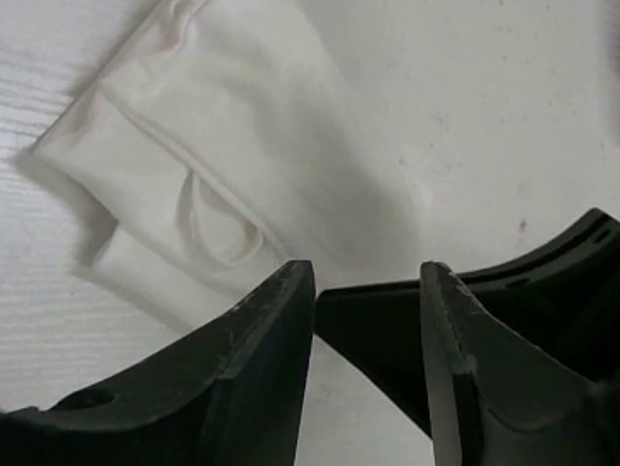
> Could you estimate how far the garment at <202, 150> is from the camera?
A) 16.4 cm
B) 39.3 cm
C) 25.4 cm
C
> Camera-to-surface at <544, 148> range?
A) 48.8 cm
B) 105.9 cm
A
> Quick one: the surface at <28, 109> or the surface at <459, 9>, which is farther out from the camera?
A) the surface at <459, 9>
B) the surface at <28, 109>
A
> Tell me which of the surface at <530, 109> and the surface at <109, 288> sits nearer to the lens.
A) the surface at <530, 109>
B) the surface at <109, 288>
B
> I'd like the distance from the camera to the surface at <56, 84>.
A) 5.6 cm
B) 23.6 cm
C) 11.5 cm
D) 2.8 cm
B
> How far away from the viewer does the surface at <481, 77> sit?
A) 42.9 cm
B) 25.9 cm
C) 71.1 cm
A
